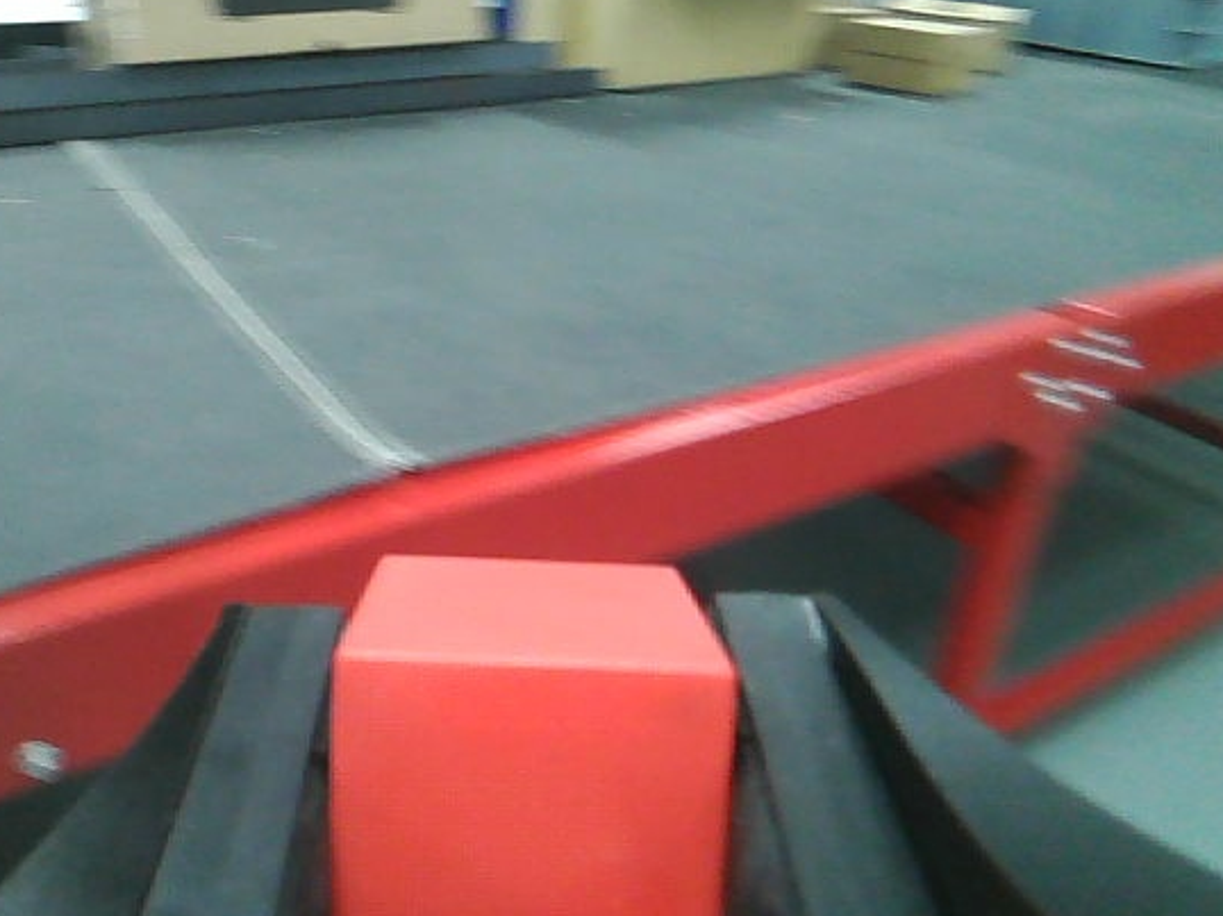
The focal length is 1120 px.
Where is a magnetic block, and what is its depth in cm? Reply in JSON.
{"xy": [535, 751], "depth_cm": 9.5}
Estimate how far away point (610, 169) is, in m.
1.388
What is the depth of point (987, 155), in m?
1.518
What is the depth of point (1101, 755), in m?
1.975
